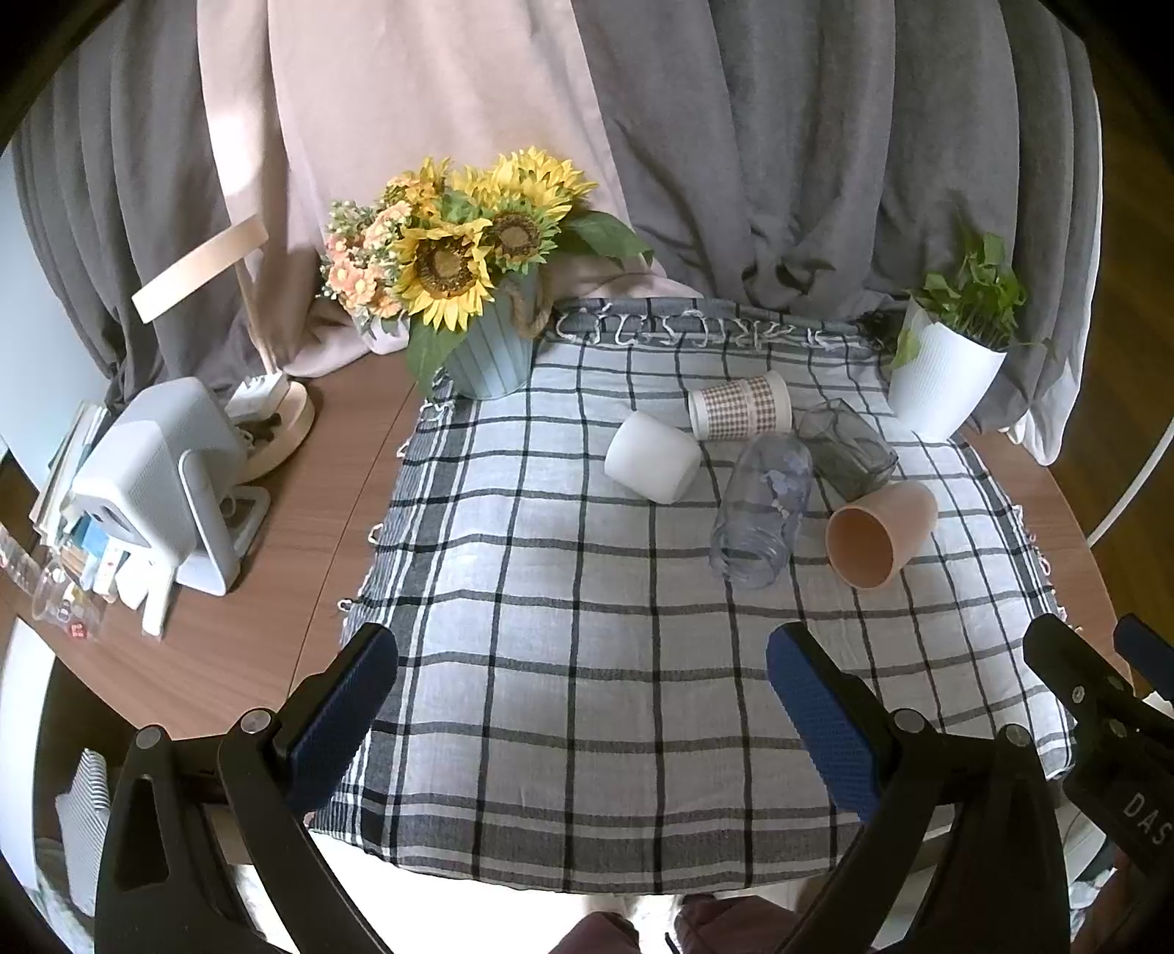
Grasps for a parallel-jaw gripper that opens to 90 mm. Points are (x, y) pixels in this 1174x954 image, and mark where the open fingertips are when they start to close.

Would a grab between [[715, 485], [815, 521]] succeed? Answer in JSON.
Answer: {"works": true}

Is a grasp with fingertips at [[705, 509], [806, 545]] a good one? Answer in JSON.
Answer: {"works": true}

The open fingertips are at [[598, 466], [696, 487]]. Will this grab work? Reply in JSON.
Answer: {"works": true}

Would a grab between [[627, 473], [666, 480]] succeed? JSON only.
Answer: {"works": false, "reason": "too_narrow"}

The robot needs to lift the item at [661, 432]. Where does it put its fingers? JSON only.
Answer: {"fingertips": [[600, 462], [693, 486]]}

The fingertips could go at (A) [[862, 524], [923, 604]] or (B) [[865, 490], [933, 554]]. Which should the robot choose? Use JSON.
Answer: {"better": "B", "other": "finger_hits_object"}

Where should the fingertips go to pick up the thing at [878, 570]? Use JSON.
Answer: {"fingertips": [[867, 489], [929, 561]]}

